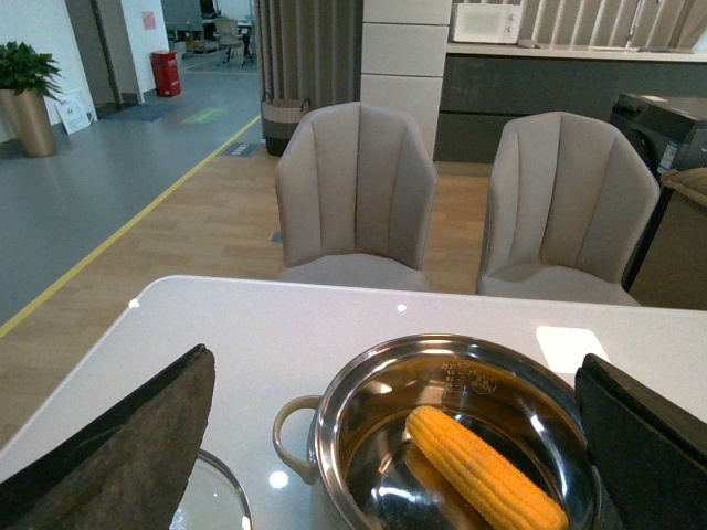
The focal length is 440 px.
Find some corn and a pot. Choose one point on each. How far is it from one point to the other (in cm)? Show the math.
Corn: at (487, 479), depth: about 37.6 cm
Pot: at (331, 443), depth: about 35.5 cm
Difference in the image plane: about 13.9 cm
Depth difference = 37.6 - 35.5 = 2.1 cm
Distance = sqrt(difference in the image plane^2 + depth difference^2) = sqrt(13.9^2 + 2.1^2) = 14.1 cm
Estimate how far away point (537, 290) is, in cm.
130.3
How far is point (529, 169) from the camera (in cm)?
125.8
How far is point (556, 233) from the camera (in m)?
1.359
